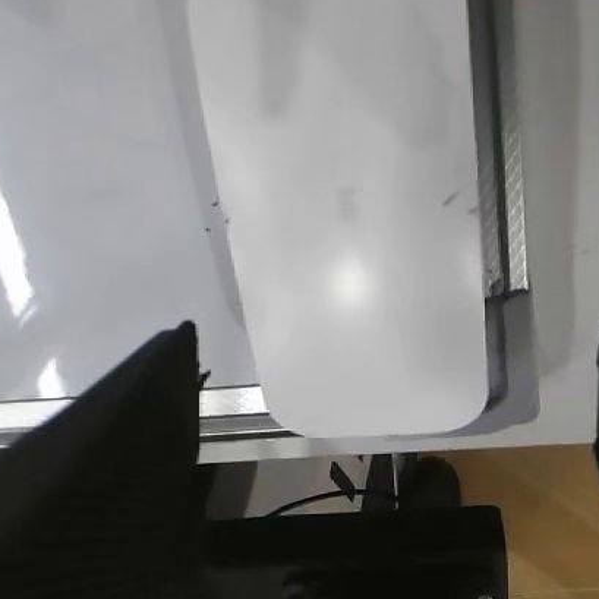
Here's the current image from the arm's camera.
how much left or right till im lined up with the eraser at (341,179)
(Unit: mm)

Probably 11 millimetres to the left.

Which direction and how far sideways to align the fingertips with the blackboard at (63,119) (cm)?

8.9 centimetres to the left or so.

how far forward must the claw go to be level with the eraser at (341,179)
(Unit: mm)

58 millimetres.

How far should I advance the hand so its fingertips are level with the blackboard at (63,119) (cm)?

Approx. 9.6 centimetres.

